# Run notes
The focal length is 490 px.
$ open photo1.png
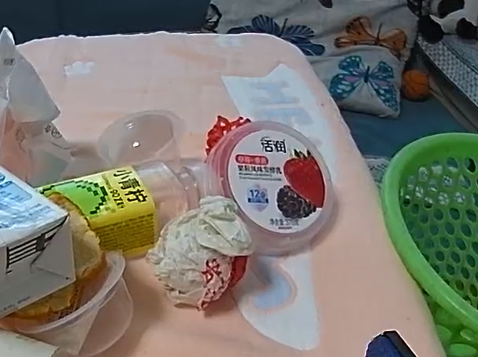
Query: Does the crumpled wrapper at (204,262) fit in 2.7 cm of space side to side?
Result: no
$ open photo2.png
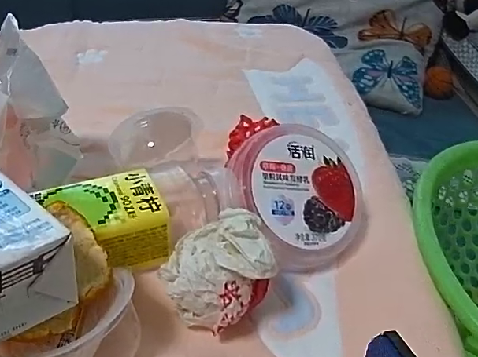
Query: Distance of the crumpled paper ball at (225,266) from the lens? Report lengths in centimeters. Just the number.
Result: 23.0
